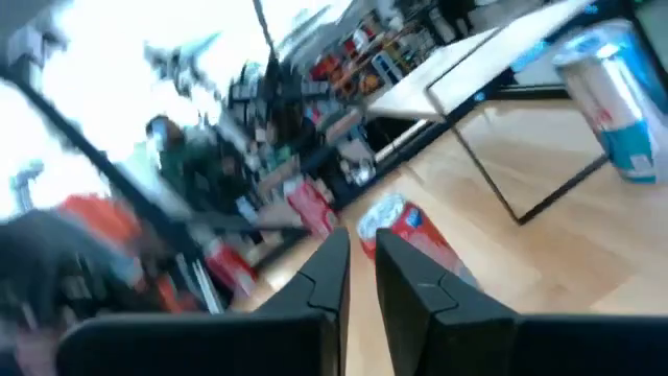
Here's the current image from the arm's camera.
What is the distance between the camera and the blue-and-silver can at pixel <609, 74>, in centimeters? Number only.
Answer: 25.8
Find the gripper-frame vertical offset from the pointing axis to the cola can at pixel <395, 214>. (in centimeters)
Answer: down: 6.8
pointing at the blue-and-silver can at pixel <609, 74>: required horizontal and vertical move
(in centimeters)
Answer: right: 20.1 and up: 4.6
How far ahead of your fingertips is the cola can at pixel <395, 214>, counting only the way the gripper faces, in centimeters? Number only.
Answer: 16.7
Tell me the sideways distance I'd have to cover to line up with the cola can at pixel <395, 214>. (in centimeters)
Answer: right: 4.2
